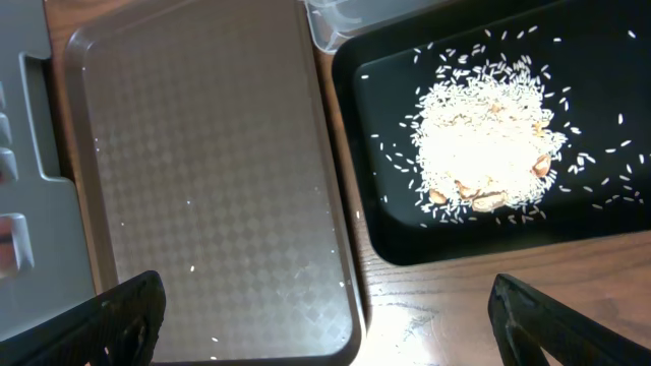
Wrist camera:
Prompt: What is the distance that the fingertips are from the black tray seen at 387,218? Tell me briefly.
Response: 212 mm from the fingertips.

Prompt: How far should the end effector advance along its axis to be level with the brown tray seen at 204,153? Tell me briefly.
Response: Close to 255 mm.

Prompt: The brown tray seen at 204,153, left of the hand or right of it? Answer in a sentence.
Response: I'm going with left.

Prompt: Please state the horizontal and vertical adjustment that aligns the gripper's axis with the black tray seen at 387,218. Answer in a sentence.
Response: It's 57 mm to the right and 83 mm down.

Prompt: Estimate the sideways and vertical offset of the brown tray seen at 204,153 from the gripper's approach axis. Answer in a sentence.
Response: To center the brown tray seen at 204,153 on the tool axis, the gripper moves 126 mm to the left and 45 mm down.

